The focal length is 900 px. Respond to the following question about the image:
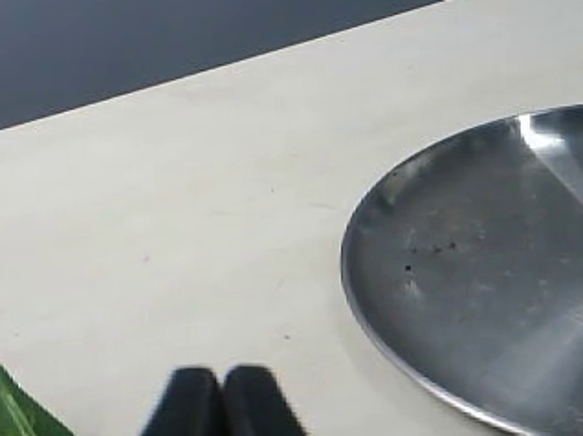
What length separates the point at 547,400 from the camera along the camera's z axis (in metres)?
0.368

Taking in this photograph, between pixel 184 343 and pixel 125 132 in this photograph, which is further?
pixel 125 132

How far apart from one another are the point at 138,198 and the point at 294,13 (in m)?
0.589

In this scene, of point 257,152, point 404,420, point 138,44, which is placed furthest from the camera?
point 138,44

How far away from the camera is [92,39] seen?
3.330ft

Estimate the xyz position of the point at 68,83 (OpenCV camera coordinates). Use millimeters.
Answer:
(-261, -158, 1036)

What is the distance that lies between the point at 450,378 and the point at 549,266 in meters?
0.090

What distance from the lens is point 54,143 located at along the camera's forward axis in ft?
2.105

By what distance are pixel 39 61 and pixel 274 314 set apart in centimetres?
67.2

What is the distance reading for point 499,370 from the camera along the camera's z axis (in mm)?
385

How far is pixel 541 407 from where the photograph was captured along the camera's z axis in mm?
364

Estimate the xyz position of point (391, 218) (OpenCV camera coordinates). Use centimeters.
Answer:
(5.1, 0.0, 47.5)

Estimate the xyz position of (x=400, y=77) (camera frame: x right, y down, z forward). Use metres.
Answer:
(0.078, -0.101, 0.655)

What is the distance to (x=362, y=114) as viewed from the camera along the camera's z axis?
615 mm

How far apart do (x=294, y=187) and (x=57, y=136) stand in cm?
21.1

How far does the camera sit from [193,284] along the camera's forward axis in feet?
1.543

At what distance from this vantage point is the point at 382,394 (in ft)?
1.264

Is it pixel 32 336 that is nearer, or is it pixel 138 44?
pixel 32 336

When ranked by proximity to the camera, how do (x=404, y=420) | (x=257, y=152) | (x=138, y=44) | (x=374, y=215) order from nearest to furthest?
(x=404, y=420) → (x=374, y=215) → (x=257, y=152) → (x=138, y=44)

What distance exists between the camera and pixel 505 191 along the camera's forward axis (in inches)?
19.39

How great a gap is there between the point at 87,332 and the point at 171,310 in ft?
0.144

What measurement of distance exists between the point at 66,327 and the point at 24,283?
2.20 inches

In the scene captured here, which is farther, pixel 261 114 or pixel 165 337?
pixel 261 114
